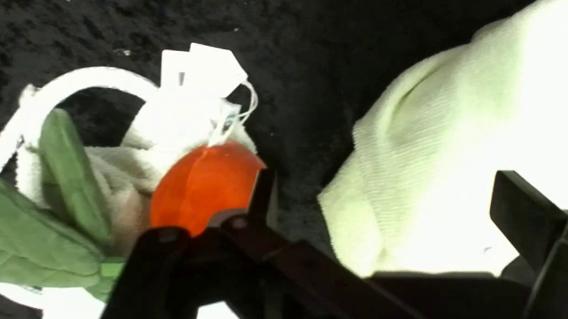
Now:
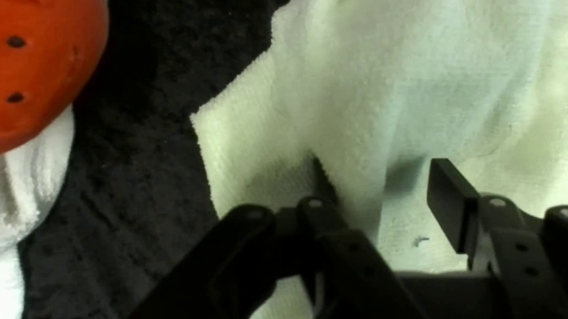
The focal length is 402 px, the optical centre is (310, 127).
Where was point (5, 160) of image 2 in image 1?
hidden
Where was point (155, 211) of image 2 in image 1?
hidden
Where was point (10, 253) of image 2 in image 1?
hidden
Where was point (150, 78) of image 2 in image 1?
[289, 183]
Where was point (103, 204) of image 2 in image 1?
hidden
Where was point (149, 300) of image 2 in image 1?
on the gripper
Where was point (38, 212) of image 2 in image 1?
hidden
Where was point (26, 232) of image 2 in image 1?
hidden
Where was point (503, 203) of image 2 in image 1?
on the gripper
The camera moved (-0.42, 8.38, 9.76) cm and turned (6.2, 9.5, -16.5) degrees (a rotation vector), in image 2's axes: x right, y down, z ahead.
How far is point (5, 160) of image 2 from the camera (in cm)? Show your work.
Match in image 1: hidden, so can't triangulate
Depth by eye ≈ 16.9 cm
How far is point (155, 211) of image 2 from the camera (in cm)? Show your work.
Match in image 1: hidden, so can't triangulate
Depth by eye ≈ 20.5 cm
